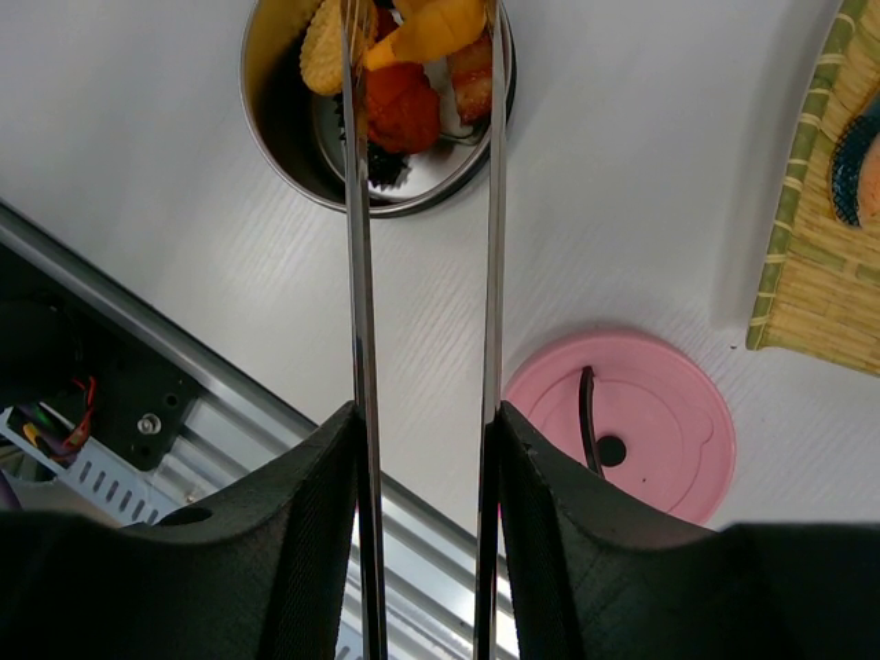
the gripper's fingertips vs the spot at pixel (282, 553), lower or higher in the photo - higher
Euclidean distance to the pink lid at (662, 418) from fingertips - 7 in
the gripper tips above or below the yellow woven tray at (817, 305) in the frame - below
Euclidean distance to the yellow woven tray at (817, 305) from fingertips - 8 in
